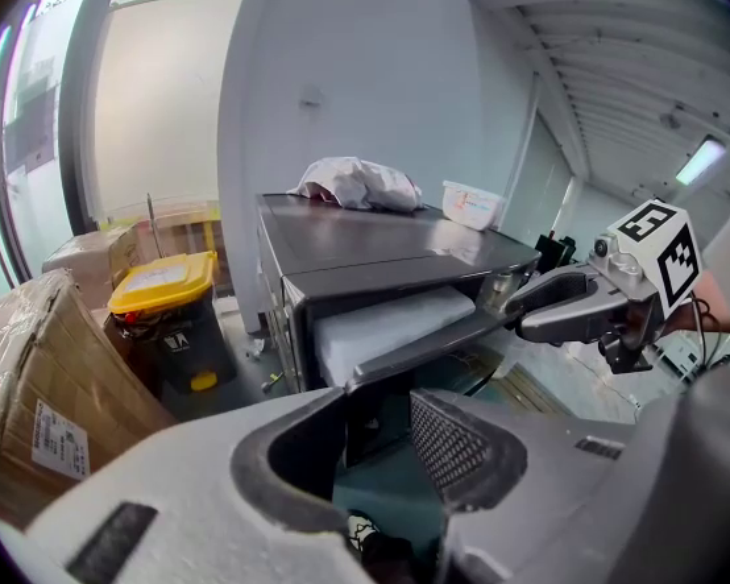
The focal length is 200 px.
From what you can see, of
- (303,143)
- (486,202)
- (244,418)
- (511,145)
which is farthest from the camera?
(511,145)

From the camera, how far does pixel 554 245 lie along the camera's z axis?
2.00 meters

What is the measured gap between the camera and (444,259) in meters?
0.22

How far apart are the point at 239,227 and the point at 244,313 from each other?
1.567 ft

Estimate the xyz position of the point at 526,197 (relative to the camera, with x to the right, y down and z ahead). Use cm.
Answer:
(209.2, -124.6, 199.0)

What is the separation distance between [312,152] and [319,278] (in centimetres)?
89.7

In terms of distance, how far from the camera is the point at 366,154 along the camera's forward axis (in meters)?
0.88

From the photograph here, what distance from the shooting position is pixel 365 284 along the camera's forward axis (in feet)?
0.49

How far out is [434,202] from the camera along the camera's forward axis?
1.25 metres

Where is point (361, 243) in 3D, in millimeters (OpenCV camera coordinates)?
(-4, -56, 223)

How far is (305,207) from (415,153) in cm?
99.6

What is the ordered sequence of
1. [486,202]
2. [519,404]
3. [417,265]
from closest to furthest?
1. [417,265]
2. [486,202]
3. [519,404]

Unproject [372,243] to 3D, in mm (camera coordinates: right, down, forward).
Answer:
(8, -57, 229)

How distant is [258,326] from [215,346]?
40.1cm

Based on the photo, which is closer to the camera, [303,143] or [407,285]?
[407,285]

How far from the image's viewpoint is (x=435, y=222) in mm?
422

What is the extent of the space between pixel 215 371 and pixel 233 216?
0.71m

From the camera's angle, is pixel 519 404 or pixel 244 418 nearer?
pixel 244 418

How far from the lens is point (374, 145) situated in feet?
2.86

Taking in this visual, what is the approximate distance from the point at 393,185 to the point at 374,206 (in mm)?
63

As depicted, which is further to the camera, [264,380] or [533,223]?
[533,223]

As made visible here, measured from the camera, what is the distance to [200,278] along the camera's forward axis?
0.57m

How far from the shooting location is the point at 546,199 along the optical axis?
239.0cm
